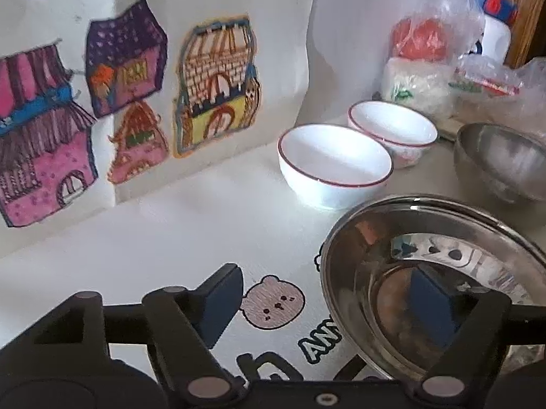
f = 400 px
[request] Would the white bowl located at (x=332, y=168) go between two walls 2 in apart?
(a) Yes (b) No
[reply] (b) No
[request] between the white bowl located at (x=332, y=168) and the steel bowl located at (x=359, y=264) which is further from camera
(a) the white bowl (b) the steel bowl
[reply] (a) the white bowl
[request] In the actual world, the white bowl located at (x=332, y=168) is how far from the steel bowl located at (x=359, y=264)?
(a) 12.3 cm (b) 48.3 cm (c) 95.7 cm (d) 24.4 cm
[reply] (a) 12.3 cm
